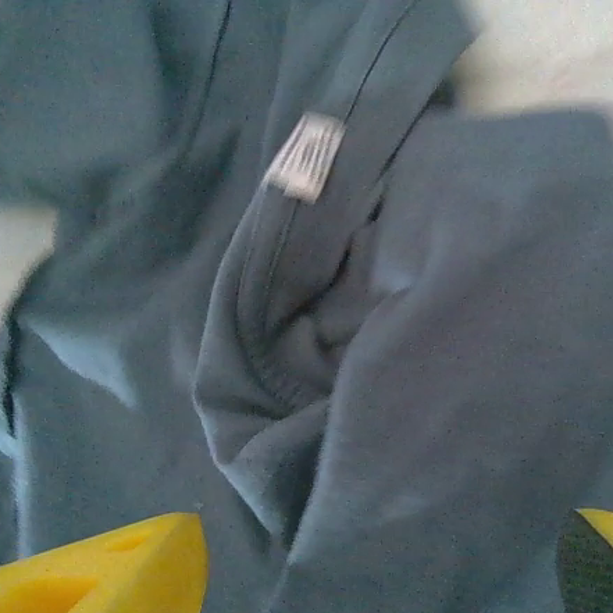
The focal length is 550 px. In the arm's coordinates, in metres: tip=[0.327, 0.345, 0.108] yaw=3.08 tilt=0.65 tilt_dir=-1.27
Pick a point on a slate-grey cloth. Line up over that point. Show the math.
Slate-grey cloth: at (384, 376)
Spot straight below the gripper: (435, 493)
Offset right in the image ≈ -0.013 m
Offset up in the image ≈ 0.031 m
Image right, in the arm's axes = (cos(yaw), sin(yaw)) = (cos(3.08), sin(3.08)) = (-0.998, 0.062)
Image up, in the arm's axes = (-sin(yaw), cos(yaw)) = (-0.062, -0.998)
Move = offset right × image right + offset up × image up = -0.013 × (-0.998, 0.062) + 0.031 × (-0.062, -0.998) = (0.011, -0.032) m
New position = tip + move = (0.327, 0.345) + (0.011, -0.032) = (0.338, 0.313) m
Length of the move = √(0.011² + (-0.032)²) = 0.034 m
Already lined up (within 0.02 m)? 0.034 ≥ 0.02, so no
